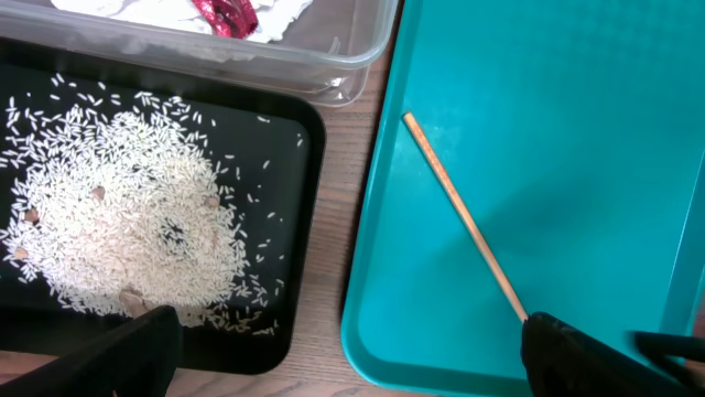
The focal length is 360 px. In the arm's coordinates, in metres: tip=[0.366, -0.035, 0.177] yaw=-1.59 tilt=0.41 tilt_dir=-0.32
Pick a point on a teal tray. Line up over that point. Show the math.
Teal tray: pixel (549, 87)
Spot straight below the gripper: (321, 227)
Gap right in the picture: about 0.184 m
Gap up in the picture: about 0.113 m
Picture right, in the arm's axes = (cos(yaw), sin(yaw)) = (cos(-1.59), sin(-1.59)) = (-0.019, -1.000)
Picture up, in the arm's axes = (-sin(yaw), cos(yaw)) = (1.000, -0.019)
Move = gap right * picture right + gap up * picture up = 0.184 * (-0.019, -1.000) + 0.113 * (1.000, -0.019) = (0.110, -0.186) m
Target = tip + move = (0.366, -0.035) + (0.110, -0.186) = (0.476, -0.221) m
Distance to move = sqrt(0.110^2 + (-0.186)^2) = 0.216 m
Lined up to begin with (within 0.02 m)? 0.216 >= 0.02, so no
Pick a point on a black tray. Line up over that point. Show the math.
Black tray: pixel (45, 330)
Spot straight below the gripper: (321, 227)
Gap right in the picture: about -0.194 m
Gap up in the picture: about -0.071 m
Picture right, in the arm's axes = (cos(yaw), sin(yaw)) = (cos(-1.59), sin(-1.59)) = (-0.019, -1.000)
Picture up, in the arm's axes = (-sin(yaw), cos(yaw)) = (1.000, -0.019)
Move = gap right * picture right + gap up * picture up = -0.194 * (-0.019, -1.000) + (-0.071) * (1.000, -0.019) = (-0.067, 0.195) m
Target = tip + move = (0.366, -0.035) + (-0.067, 0.195) = (0.299, 0.160) m
Distance to move = sqrt((-0.067)^2 + 0.195^2) = 0.206 m
Lined up to begin with (within 0.02 m)? 0.206 >= 0.02, so no
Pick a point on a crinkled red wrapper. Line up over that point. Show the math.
Crinkled red wrapper: pixel (224, 18)
Spot straight below the gripper: (321, 227)
Gap right in the picture: about -0.063 m
Gap up in the picture: about 0.138 m
Picture right, in the arm's axes = (cos(yaw), sin(yaw)) = (cos(-1.59), sin(-1.59)) = (-0.019, -1.000)
Picture up, in the arm's axes = (-sin(yaw), cos(yaw)) = (1.000, -0.019)
Move = gap right * picture right + gap up * picture up = -0.063 * (-0.019, -1.000) + 0.138 * (1.000, -0.019) = (0.139, 0.060) m
Target = tip + move = (0.366, -0.035) + (0.139, 0.060) = (0.505, 0.025) m
Distance to move = sqrt(0.139^2 + 0.060^2) = 0.151 m
Lined up to begin with (within 0.02 m)? 0.151 >= 0.02, so no
